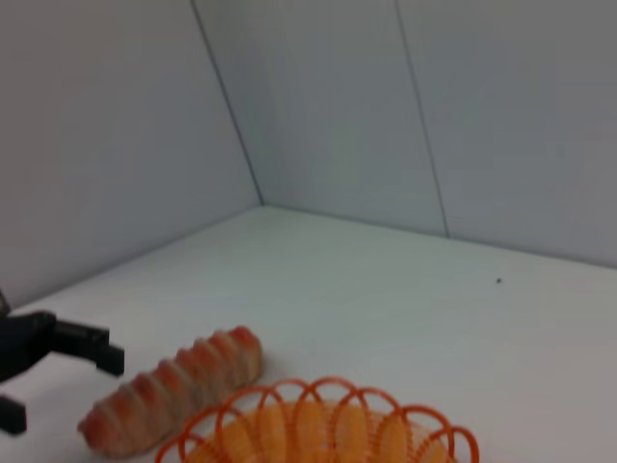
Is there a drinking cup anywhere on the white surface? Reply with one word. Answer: No
quick check: pixel [263, 283] or the bread @ [174, 391] closer to cam? Answer: The bread @ [174, 391]
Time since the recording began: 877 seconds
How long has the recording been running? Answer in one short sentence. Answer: The recording has been running for 877 seconds.
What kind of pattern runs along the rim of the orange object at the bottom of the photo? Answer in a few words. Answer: A row of open loops
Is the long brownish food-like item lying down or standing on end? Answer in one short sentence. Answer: It is lying down on the white surface.
